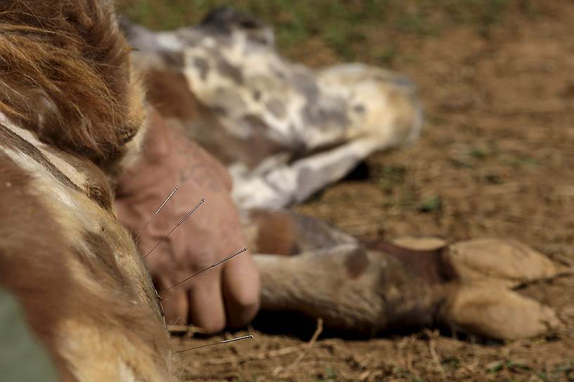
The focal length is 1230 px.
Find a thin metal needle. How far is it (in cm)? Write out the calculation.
Location: (205, 269)
Opposite edges: (158, 293), (246, 248)
Apparent size = sqrt((246 - 158)^2 + (293 - 248)^2) = 99 px
Actual size ≈ 4.0 cm
Distance = focal length * actual size / apparent size = 1230 * 4.0 / 99 = 49.7 cm
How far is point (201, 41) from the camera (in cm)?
77.5
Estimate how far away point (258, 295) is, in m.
0.614
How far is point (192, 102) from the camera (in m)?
0.736
